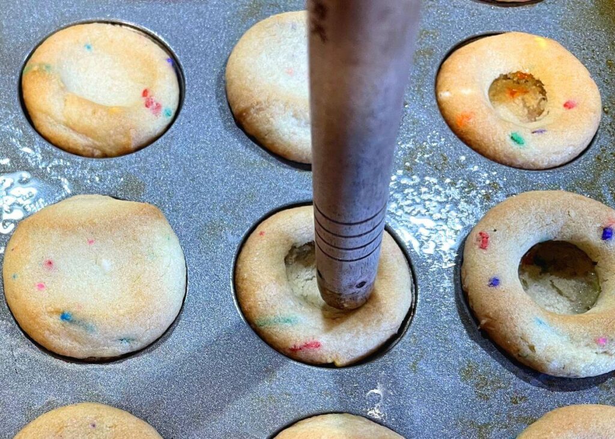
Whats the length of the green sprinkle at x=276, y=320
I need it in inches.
0.5 in
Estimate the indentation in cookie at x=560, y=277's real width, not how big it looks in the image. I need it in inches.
0.9 in
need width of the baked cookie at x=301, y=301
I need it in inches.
1.8 in
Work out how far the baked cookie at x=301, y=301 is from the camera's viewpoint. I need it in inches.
9.8 in
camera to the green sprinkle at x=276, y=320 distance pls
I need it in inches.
9.5 in
